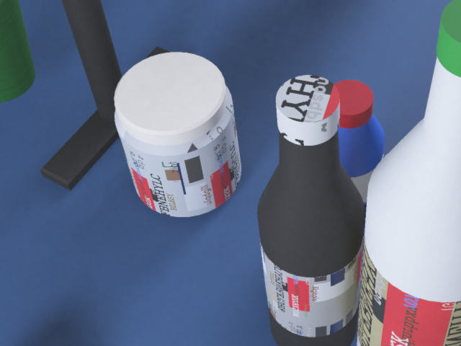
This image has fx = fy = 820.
the jar @ x=178, y=133 ↔ the bottle @ x=311, y=223 distance: 15.5 cm
measured distance pixel x=60, y=29 to pixel x=3, y=71: 14.2 cm
the jar @ x=178, y=133 depth beyond the bottle @ x=311, y=223: 12.4 cm
pixel x=70, y=166/pixel x=312, y=220 closer to camera: pixel x=312, y=220
pixel x=95, y=163–pixel x=383, y=174 distance: 33.5 cm
farther of pixel x=305, y=254 and pixel x=3, y=71: pixel x=3, y=71
sensor-to-pixel x=95, y=163 distance: 67.2 cm
